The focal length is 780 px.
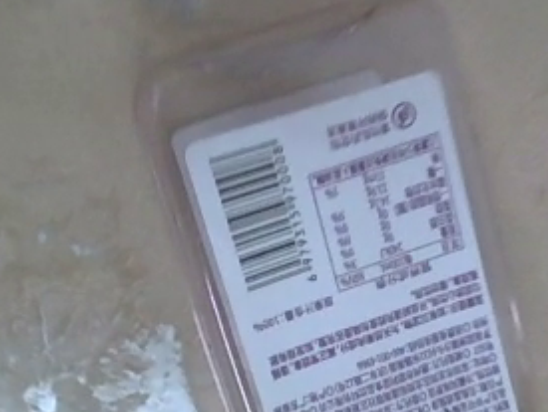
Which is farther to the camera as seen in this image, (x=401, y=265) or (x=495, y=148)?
(x=495, y=148)

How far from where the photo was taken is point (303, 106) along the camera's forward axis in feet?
0.479

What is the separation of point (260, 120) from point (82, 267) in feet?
0.223

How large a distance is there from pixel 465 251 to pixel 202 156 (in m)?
0.058

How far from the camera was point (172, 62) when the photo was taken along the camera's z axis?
7.17 inches

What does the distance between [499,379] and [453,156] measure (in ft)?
0.165

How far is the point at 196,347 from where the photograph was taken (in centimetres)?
19.8

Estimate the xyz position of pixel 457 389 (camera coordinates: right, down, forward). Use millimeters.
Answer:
(39, 39, 166)

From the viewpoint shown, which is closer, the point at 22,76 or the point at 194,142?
the point at 194,142

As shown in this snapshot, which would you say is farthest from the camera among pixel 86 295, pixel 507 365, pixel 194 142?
pixel 86 295

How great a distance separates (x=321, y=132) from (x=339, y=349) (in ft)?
0.147

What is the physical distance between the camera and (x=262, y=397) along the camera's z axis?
0.159 m

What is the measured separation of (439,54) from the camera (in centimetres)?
14.9

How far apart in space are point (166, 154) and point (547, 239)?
0.375 feet

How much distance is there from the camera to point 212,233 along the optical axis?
5.87 inches

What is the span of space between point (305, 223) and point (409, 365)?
0.127ft

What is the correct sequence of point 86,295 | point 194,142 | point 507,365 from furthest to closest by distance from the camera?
point 86,295 > point 507,365 > point 194,142

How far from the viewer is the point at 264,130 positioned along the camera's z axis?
14.5cm

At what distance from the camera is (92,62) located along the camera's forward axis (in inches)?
7.04

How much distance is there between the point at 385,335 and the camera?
161 millimetres

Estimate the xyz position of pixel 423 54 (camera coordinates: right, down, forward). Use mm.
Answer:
(29, -30, 149)

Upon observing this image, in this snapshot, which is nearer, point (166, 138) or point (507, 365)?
point (166, 138)

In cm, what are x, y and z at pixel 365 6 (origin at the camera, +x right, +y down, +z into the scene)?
(2.3, -4.9, 18.7)
